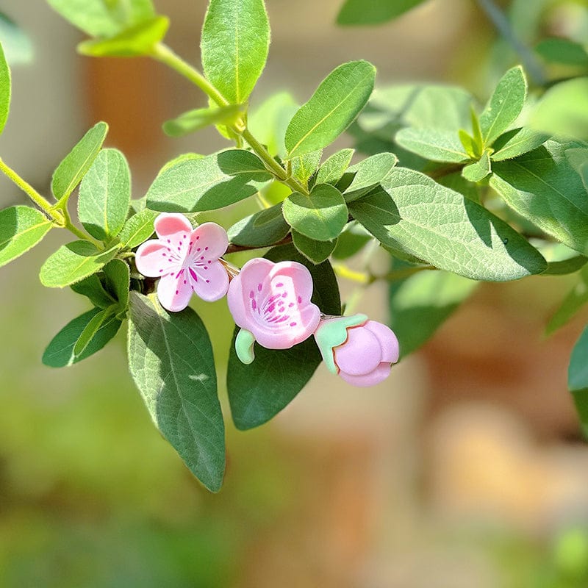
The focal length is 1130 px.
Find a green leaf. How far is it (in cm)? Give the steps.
Position in the image: (178, 384)
Edges: (148, 296), (217, 490)
Apparent size = √((217 - 148)² + (490 - 296)²) = 206 px
Actual size ≈ 5.4 cm
Depth = focal length · actual size / apparent size = 1130 · 5.4 / 206 = 29.6 cm
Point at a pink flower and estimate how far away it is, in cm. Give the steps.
Position in the image: (272, 305)
Edges: (249, 362), (280, 262)
Apparent size = √((280 - 249)² + (362 - 262)²) = 105 px
Actual size ≈ 2.7 cm
Depth = focal length · actual size / apparent size = 1130 · 2.7 / 105 = 29.1 cm
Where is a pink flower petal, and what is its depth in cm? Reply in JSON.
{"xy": [153, 259], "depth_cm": 29.0}
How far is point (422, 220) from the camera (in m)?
0.295
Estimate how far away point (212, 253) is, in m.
0.292
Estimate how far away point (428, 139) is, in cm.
32.4
